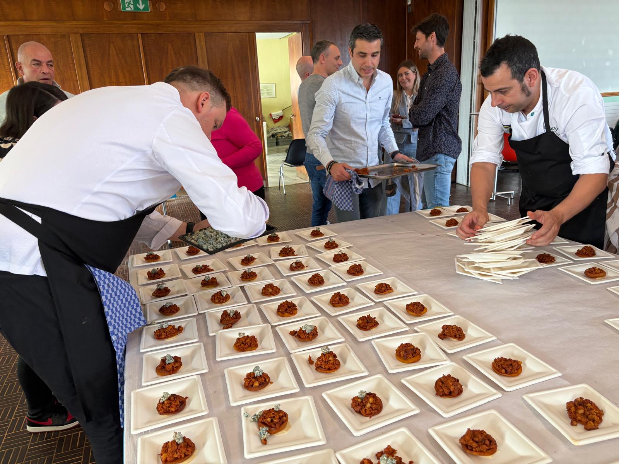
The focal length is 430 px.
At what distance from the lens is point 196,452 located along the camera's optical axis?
0.94 m

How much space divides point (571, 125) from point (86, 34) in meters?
6.41

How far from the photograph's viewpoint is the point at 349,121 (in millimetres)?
2877

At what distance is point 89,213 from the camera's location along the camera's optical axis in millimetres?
1251

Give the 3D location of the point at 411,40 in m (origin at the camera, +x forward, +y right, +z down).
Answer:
(7.02, 1.66, -3.14)

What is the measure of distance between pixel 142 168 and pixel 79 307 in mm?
448

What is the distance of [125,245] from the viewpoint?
56.0 inches

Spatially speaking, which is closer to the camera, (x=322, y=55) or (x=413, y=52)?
(x=322, y=55)

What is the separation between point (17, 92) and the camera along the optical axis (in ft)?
6.68

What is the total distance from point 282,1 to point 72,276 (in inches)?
257

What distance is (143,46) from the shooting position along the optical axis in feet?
20.6

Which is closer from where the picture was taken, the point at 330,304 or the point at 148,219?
the point at 330,304

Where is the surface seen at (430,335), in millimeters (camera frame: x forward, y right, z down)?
(1318, 370, 316)

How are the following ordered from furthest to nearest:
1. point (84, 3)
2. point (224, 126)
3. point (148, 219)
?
point (84, 3) > point (224, 126) > point (148, 219)

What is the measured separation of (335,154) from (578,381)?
2188 millimetres

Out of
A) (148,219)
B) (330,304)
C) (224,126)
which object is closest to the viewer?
(330,304)

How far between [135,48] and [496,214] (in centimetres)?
545

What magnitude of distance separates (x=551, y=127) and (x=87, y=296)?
6.30 ft

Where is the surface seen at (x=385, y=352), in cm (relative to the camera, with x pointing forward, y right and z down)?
(123, 22, 35)

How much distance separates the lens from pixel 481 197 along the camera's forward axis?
2.14 metres

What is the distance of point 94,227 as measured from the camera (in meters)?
1.26

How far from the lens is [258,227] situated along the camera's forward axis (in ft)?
4.72

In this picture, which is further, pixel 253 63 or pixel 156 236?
pixel 253 63
